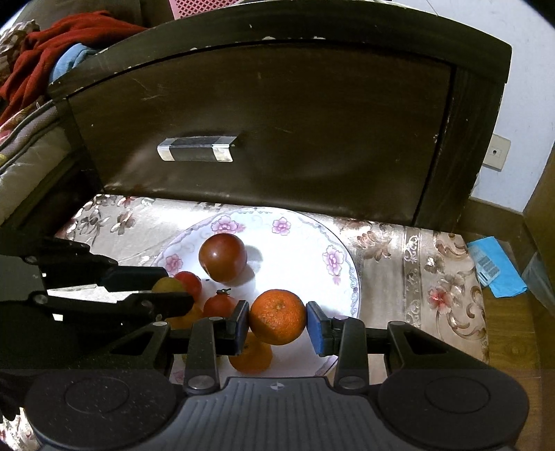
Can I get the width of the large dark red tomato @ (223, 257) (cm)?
4.0 centimetres

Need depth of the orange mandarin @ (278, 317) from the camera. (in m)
0.125 metres

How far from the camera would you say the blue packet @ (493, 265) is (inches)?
20.3 inches

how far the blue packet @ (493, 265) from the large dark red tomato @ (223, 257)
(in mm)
698 millimetres

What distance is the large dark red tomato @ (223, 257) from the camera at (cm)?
20.5 centimetres

